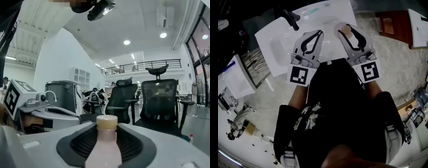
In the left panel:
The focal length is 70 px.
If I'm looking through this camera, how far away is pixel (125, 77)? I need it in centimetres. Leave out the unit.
574.7
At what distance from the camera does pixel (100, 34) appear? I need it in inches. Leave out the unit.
193.3
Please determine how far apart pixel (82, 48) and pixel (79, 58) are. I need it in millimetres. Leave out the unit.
731
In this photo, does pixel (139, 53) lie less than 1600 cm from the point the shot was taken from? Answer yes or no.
yes
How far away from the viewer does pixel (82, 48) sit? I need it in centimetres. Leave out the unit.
332.2
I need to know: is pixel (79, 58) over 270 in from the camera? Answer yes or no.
no
